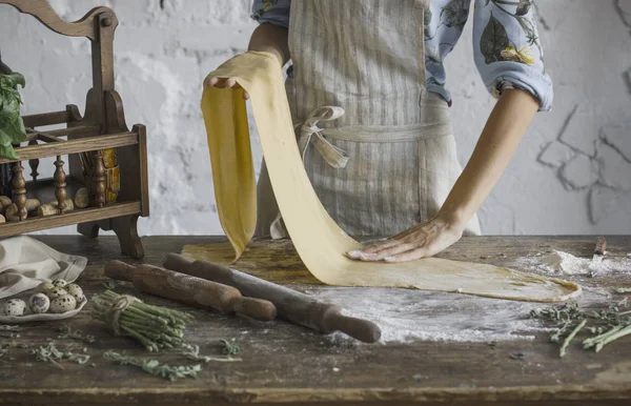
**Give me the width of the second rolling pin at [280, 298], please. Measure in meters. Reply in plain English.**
Side to side, the width of the second rolling pin at [280, 298] is about 0.05 m.

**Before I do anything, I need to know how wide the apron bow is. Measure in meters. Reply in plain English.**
The width across the apron bow works out to 0.11 m.

